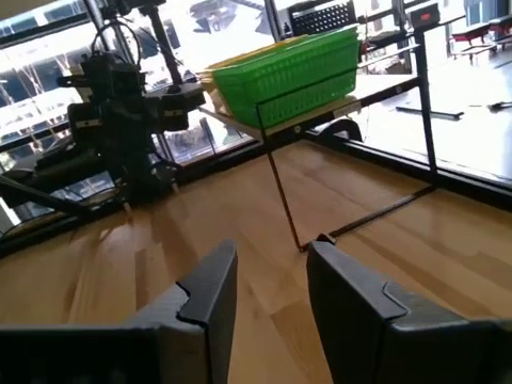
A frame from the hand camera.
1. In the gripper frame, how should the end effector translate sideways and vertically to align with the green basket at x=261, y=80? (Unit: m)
Right: 0.009 m, up: 0.039 m.
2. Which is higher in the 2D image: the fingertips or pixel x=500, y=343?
The fingertips.
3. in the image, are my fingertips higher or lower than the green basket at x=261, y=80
Lower.
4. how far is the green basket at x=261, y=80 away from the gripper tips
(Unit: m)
Around 0.276 m.
